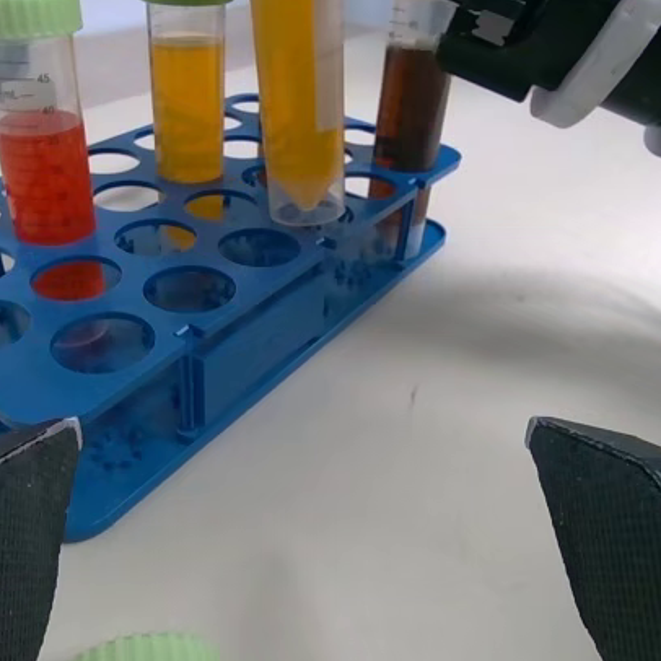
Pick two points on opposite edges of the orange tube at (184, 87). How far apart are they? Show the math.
Actual size ≈ 2.7 cm
Opposite edges: (152, 87), (223, 87)
Size in pixels = 223 − 152 = 71 px
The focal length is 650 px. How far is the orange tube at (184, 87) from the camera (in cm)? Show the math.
Depth = focal length × actual size / size in pixels = 650 × 2.7 / 71 = 24.7 cm
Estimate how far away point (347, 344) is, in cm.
25.5
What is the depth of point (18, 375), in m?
0.169
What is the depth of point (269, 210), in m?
0.241
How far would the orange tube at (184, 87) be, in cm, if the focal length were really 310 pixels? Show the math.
Depth = focal length × actual size / size in pixels = 310 × 2.7 / 71 = 11.8 cm
